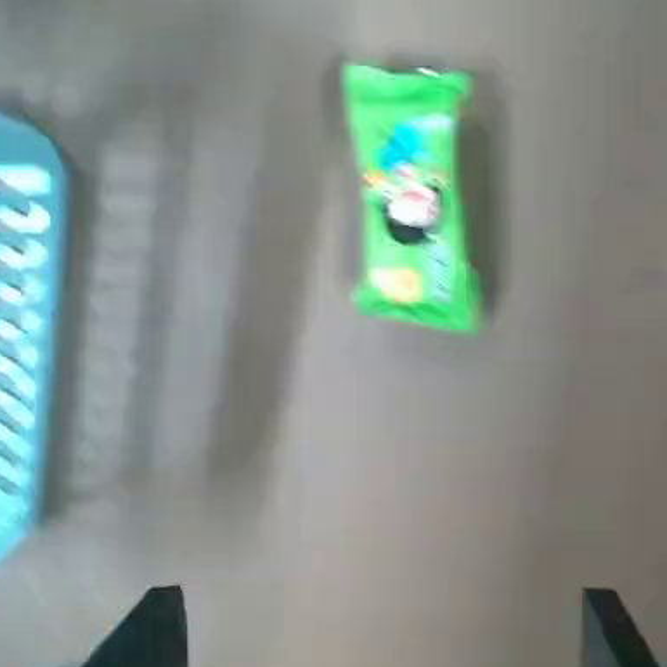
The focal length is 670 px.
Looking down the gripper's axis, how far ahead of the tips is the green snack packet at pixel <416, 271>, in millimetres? 180
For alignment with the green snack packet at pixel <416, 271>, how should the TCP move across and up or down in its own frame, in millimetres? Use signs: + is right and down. (4, -77)
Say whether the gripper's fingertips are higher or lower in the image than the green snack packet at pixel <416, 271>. Lower.
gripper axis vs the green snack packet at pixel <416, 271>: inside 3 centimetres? No.
